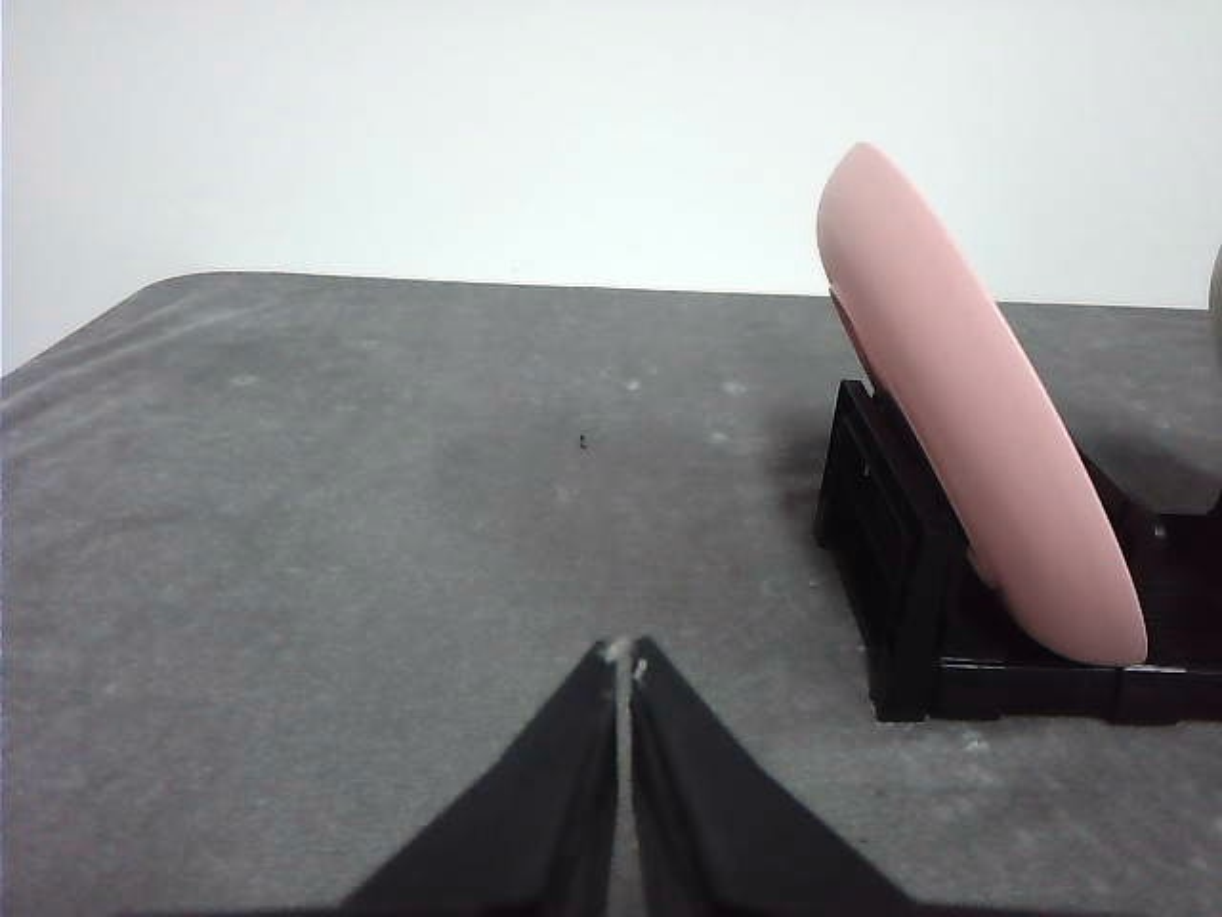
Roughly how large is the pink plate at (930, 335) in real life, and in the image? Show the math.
Actual span ≈ 17.2 cm
Edges: (836, 168), (1116, 664)
Span in the image = √((1116 - 836)² + (664 - 168)²) = 570 px
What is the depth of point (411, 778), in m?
0.273
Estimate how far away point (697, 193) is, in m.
0.683
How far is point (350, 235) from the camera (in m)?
0.699
